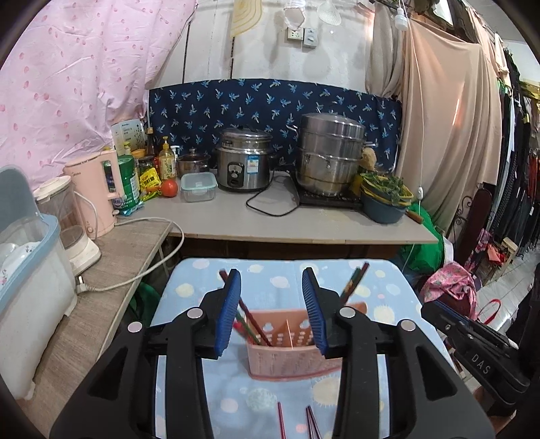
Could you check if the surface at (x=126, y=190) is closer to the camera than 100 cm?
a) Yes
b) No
a
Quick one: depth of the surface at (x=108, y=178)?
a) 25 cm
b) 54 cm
b
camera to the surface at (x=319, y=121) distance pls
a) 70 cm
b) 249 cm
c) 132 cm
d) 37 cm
a
